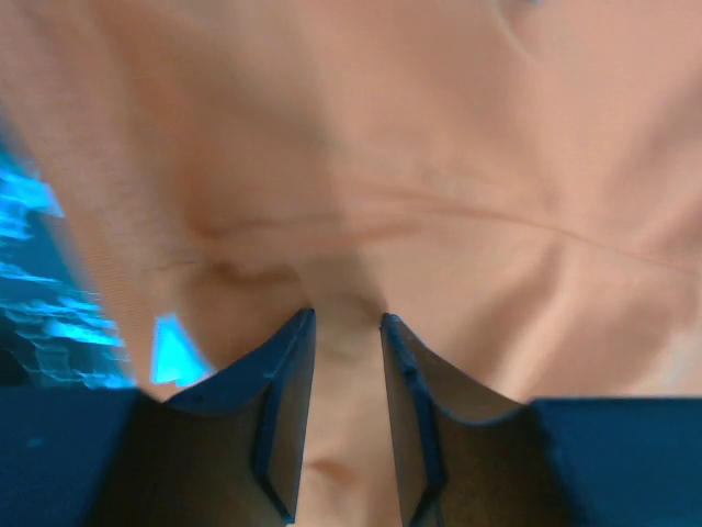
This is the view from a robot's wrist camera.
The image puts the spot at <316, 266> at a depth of 14.3 centimeters.
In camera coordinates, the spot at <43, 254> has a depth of 12.7 centimeters.
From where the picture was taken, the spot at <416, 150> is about 13.6 centimeters away.
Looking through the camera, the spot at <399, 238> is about 14.6 centimeters away.
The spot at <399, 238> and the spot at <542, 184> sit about 5.2 centimeters from each other.
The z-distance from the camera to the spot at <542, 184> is 14.6 centimeters.
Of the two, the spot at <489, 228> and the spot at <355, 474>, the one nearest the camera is the spot at <489, 228>.
